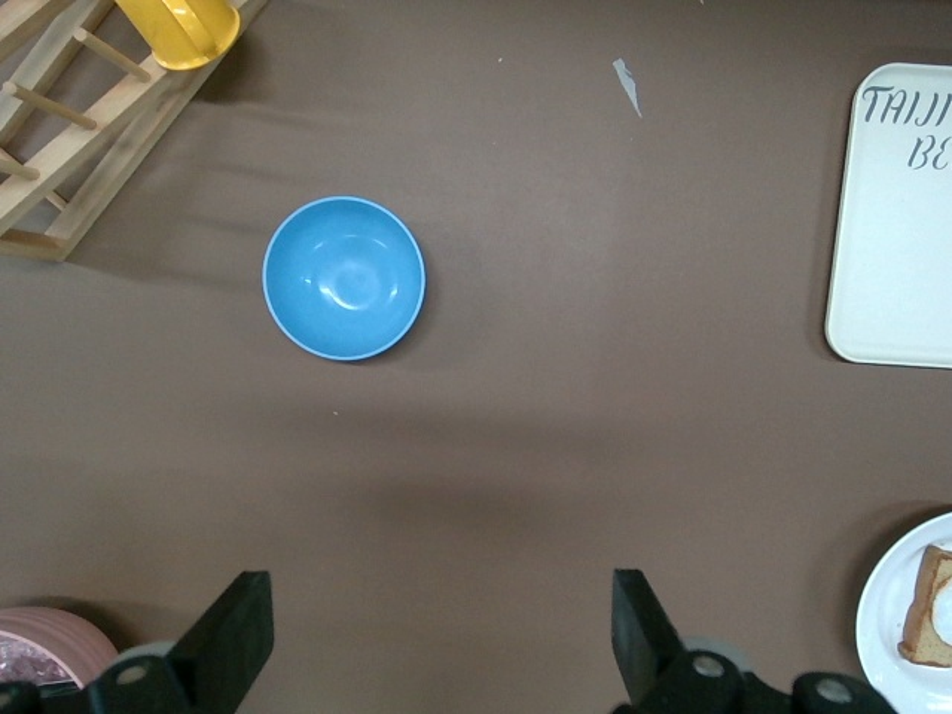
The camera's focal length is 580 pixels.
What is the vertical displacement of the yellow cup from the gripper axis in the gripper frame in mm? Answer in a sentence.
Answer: In the wrist view, the vertical jog that puts the tool tip in line with the yellow cup is 276 mm up.
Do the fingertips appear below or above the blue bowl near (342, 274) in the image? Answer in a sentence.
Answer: The fingertips appear below the blue bowl near (342, 274) in the image.
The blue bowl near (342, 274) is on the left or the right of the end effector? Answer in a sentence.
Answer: For alignment with the blue bowl, the direction of travel is left.
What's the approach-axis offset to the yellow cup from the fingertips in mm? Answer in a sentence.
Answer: Ignoring sideways offset, the yellow cup is ahead of the fingertips along the gripper's axis by 269 mm.
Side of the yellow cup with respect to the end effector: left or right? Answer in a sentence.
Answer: Aligning the TCP with the yellow cup requires a shift to the left.
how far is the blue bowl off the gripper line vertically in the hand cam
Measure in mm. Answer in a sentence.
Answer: For the arm to point straight at the blue bowl, its up/down shift in the gripper's own frame is 110 mm up.
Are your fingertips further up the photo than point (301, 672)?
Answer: Yes.
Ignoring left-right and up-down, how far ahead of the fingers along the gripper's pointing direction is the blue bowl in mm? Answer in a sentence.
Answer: Counting only the direction the gripper points, the blue bowl is ahead of the jaw tips by 357 mm.
